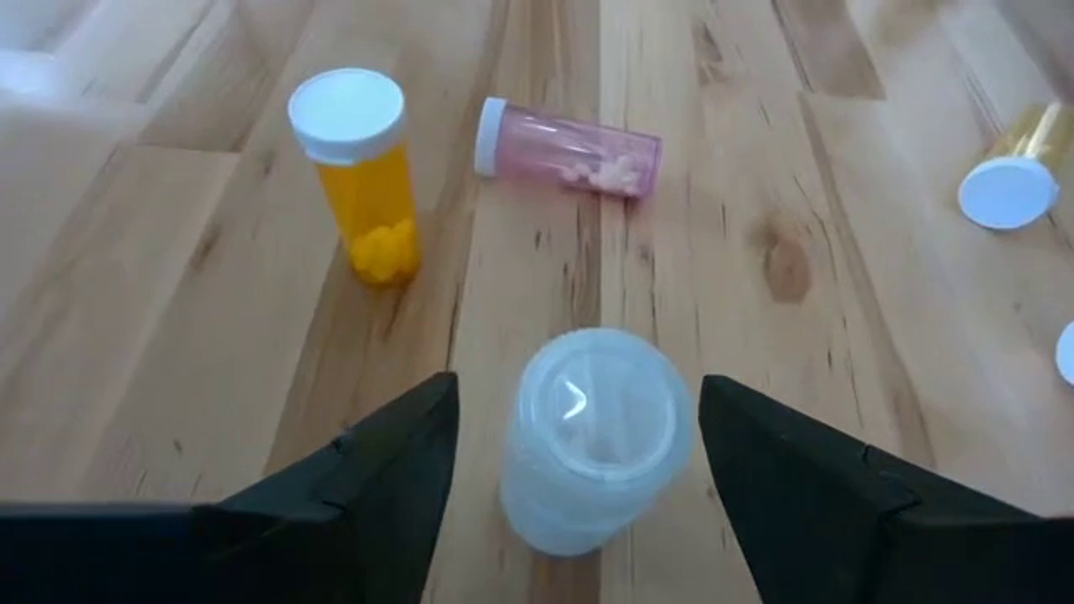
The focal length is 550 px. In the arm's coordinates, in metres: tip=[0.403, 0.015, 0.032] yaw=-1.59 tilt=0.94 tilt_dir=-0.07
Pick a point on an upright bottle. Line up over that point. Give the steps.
Upright bottle: pixel (591, 438)
Going straight down, the gripper lands at: (590, 401)
Gap right in the picture: about -0.002 m
Gap up in the picture: about -0.011 m
Picture right, in the arm's axes = (cos(yaw), sin(yaw)) = (cos(-1.59), sin(-1.59)) = (-0.019, -1.000)
Picture up, in the arm's axes = (-sin(yaw), cos(yaw)) = (1.000, -0.019)
Move = gap right * picture right + gap up * picture up = -0.002 * (-0.019, -1.000) + (-0.011) * (1.000, -0.019) = (-0.011, 0.002) m
Goal = tip + move = (0.403, 0.015) + (-0.011, 0.002) = (0.392, 0.017) m
Length of the move = sqrt((-0.011)^2 + 0.002^2) = 0.011 m
Lined up before moving (within 0.02 m)? 0.011 < 0.02, so yes
